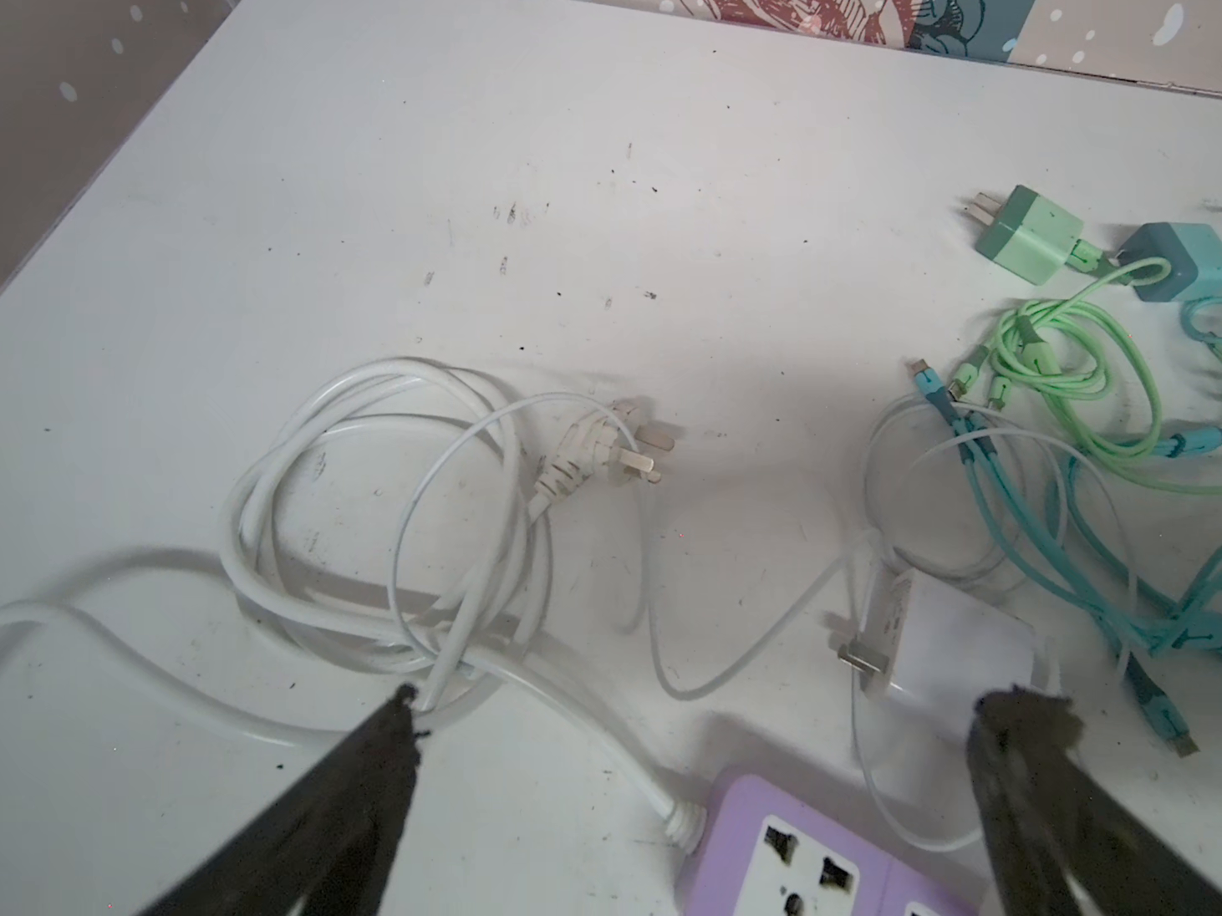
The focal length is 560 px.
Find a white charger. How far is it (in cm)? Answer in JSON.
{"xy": [938, 649], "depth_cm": 21.8}
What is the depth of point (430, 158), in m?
0.350
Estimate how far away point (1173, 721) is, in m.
0.231
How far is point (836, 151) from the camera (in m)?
0.384
